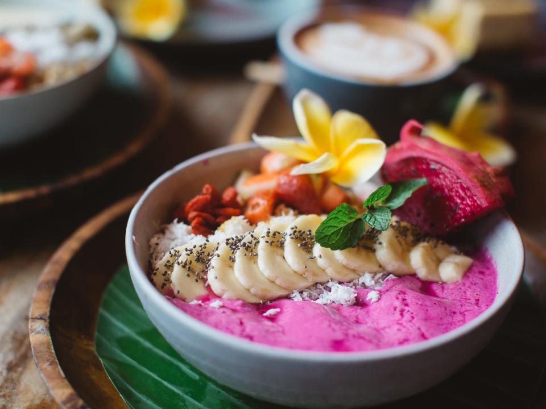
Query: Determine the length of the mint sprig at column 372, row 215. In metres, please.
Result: roughly 0.051 m
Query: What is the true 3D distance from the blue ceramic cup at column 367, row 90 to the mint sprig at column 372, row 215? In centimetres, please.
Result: roughly 12.8 cm
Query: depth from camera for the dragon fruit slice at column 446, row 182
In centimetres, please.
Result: roughly 36.2 cm
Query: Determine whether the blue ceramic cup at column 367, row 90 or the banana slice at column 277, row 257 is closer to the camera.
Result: the banana slice
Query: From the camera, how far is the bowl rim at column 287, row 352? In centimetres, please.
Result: roughly 28.7 cm
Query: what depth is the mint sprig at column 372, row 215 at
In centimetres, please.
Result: roughly 34.7 cm
